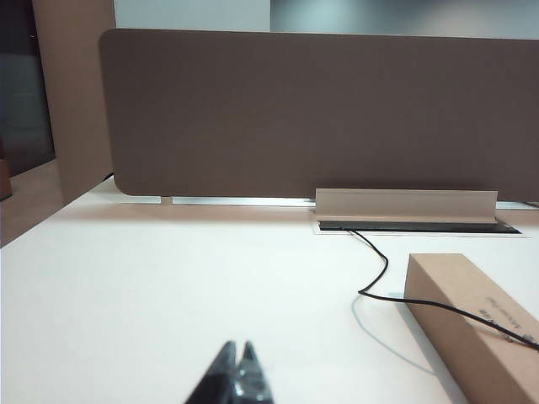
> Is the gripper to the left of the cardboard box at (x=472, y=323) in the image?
yes
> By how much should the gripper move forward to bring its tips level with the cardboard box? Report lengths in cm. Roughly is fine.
18 centimeters
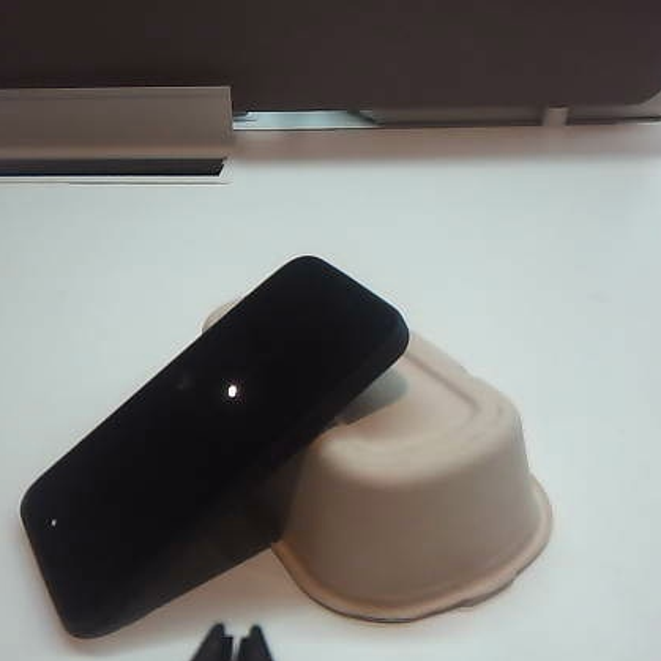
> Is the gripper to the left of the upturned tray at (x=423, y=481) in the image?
yes
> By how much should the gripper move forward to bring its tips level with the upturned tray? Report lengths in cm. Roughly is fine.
13 centimeters
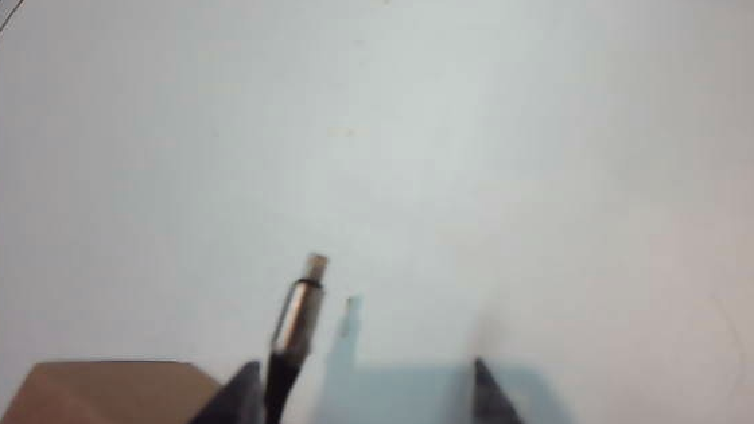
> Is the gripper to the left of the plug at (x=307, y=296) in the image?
no
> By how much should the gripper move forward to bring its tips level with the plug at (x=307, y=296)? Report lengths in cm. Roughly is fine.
5 centimeters
